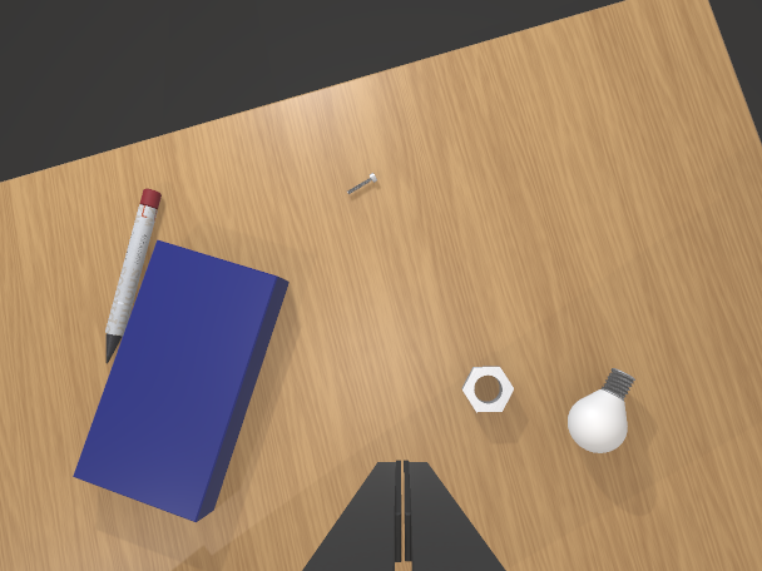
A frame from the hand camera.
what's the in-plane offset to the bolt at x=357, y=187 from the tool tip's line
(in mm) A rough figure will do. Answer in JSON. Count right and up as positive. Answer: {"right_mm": -28, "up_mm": 112}
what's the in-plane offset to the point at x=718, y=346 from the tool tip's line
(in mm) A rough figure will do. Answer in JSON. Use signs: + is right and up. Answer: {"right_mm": 186, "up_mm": 13}
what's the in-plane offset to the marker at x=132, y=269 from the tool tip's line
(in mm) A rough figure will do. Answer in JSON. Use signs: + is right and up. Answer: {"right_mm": -172, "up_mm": 59}
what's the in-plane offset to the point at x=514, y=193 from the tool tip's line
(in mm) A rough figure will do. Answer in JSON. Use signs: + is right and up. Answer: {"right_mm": 71, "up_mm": 107}
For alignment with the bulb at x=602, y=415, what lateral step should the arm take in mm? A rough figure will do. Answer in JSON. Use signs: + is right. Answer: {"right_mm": 107}
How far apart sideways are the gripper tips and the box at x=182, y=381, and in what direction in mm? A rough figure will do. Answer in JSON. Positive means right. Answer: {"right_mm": -129}
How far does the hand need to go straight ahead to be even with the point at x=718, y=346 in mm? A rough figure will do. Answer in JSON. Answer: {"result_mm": 159}
